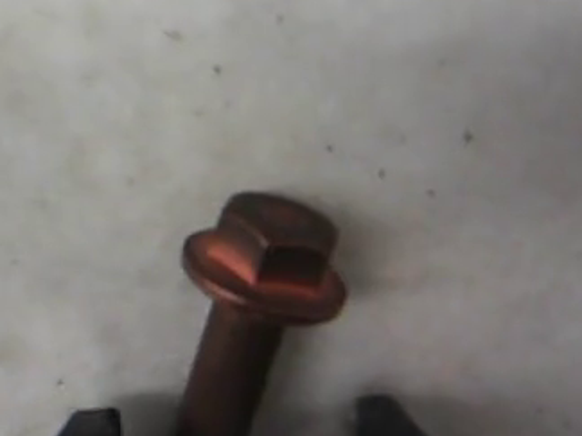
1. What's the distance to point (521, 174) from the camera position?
about 10.5 cm
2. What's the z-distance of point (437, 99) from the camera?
about 10.4 cm
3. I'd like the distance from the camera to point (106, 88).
about 10.6 cm
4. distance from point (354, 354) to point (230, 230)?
about 2.3 cm
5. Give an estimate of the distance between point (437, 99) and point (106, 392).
about 5.7 cm
